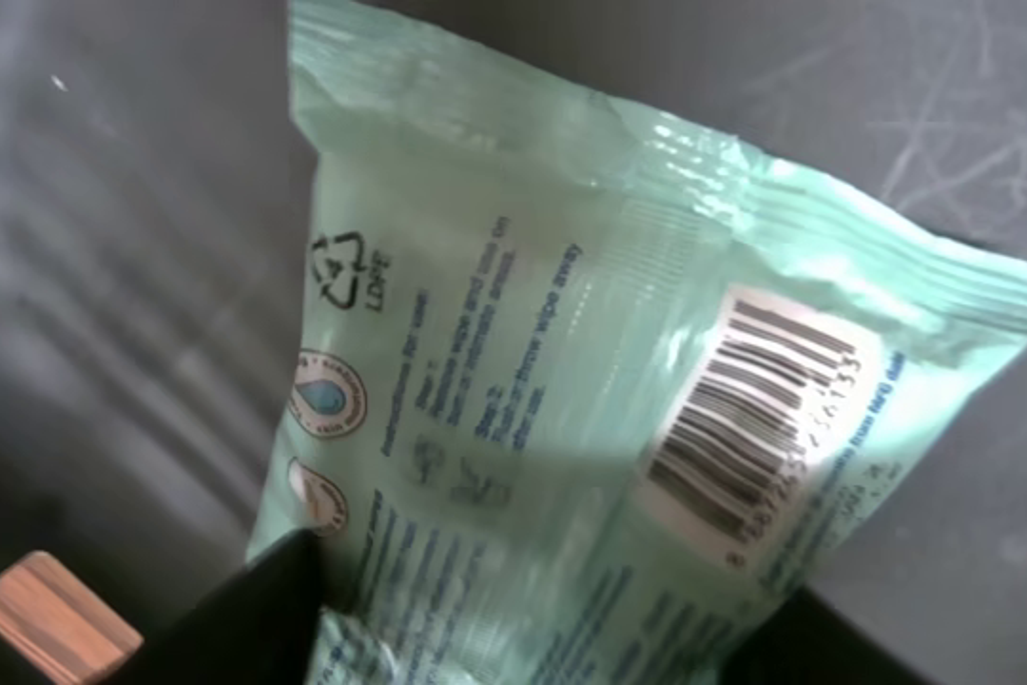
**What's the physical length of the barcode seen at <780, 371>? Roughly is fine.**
3 cm

